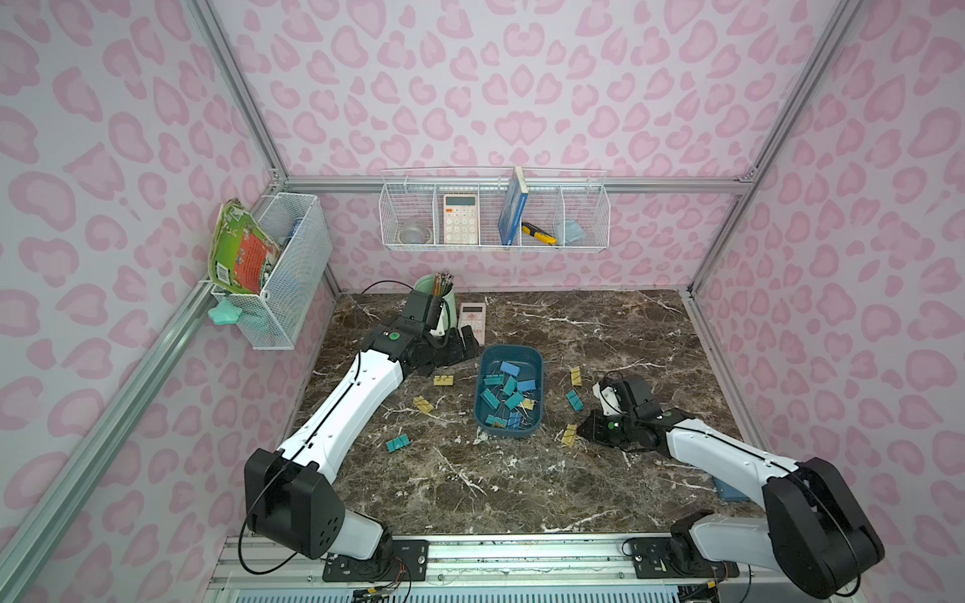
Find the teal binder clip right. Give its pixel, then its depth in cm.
(577, 403), 95.9 cm
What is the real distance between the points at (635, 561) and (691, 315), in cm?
74.2
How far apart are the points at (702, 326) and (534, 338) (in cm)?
52.7
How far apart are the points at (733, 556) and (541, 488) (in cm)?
37.5
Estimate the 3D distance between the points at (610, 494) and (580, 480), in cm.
6.9
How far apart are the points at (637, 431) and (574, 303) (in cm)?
58.8
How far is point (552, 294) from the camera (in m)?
1.23
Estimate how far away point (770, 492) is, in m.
0.43
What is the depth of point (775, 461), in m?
0.48
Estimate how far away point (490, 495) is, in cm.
83.3
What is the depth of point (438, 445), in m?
0.91
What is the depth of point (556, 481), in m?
0.85
